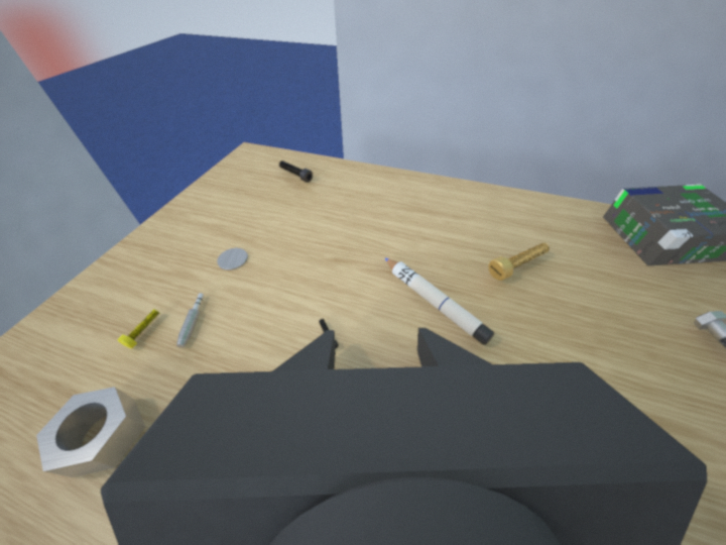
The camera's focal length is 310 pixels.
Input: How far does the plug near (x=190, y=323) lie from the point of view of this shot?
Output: About 0.188 m.
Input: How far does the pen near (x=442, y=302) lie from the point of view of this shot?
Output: About 0.192 m.
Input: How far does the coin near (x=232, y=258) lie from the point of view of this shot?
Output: About 0.229 m.
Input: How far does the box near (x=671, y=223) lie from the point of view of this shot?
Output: About 0.208 m.
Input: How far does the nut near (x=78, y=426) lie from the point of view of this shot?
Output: About 0.149 m.
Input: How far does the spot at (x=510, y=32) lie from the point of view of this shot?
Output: About 0.446 m.
